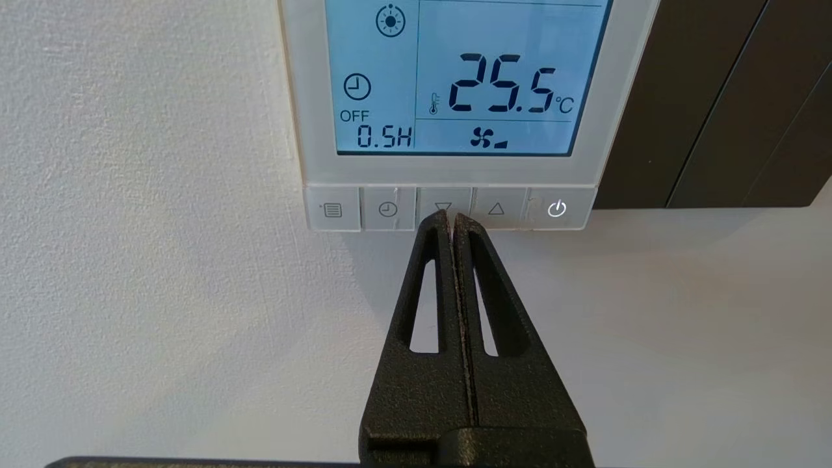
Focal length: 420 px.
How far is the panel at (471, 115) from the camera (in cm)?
10.4
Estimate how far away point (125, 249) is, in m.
0.14
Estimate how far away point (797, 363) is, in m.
0.21
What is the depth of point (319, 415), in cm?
20.4
